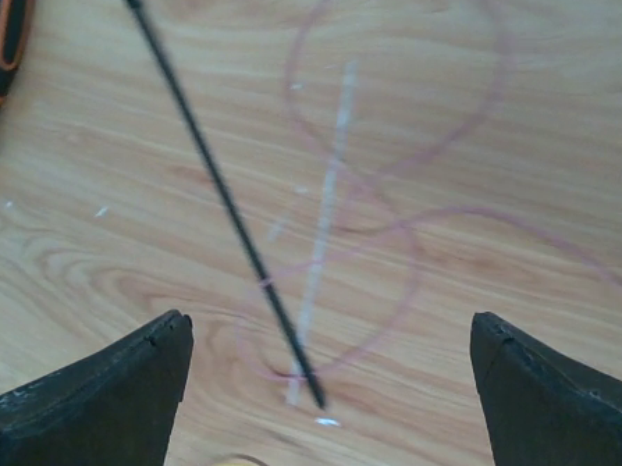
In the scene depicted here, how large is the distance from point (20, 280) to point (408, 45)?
247 mm

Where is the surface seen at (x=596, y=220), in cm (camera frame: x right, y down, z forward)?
(12.1, -0.5, 22.4)

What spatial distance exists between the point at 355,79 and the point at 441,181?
6.7 cm

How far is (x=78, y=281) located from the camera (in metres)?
0.298

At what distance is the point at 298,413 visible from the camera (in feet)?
0.822

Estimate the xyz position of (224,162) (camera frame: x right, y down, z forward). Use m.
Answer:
(-0.044, -0.036, 0.281)

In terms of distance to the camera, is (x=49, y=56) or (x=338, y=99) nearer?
(x=338, y=99)

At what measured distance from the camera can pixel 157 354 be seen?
124mm

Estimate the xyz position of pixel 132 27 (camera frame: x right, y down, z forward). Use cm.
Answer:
(-10.0, -11.6, 31.1)

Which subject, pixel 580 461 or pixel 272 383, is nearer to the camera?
pixel 580 461

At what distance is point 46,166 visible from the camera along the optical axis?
0.316 metres

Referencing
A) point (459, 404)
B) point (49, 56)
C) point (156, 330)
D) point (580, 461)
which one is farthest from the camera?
point (49, 56)

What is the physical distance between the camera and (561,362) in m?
0.104

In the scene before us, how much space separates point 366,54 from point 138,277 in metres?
0.163

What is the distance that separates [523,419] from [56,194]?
283 mm

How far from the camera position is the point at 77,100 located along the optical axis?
0.316 meters

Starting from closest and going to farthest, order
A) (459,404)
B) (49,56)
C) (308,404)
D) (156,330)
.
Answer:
(156,330) → (459,404) → (308,404) → (49,56)

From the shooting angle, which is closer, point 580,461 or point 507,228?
point 580,461

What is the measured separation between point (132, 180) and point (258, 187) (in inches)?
2.90

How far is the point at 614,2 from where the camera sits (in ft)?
0.768

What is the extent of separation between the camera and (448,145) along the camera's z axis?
247 millimetres

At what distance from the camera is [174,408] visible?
13.9cm

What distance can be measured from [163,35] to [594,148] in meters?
0.228
